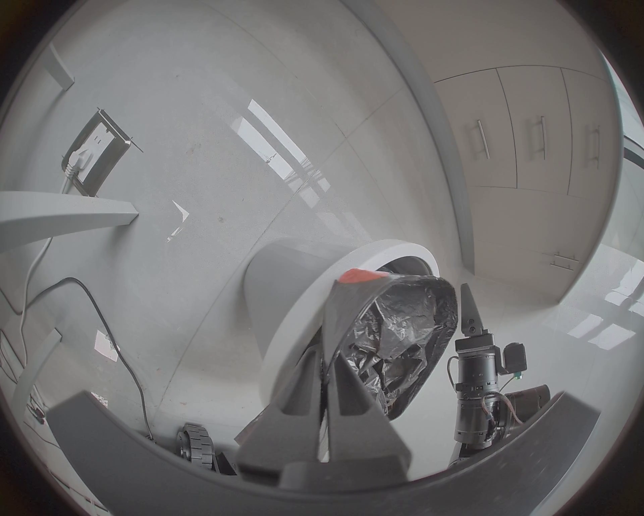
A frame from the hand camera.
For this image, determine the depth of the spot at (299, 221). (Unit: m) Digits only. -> 0.344
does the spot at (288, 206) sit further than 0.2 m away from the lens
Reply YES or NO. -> YES.
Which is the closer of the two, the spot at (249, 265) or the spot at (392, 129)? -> spot at (249, 265)
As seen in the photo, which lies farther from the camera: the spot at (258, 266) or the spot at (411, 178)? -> spot at (411, 178)
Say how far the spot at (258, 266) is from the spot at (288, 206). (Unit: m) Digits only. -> 0.129
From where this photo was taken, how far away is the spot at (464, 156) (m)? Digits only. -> 0.496
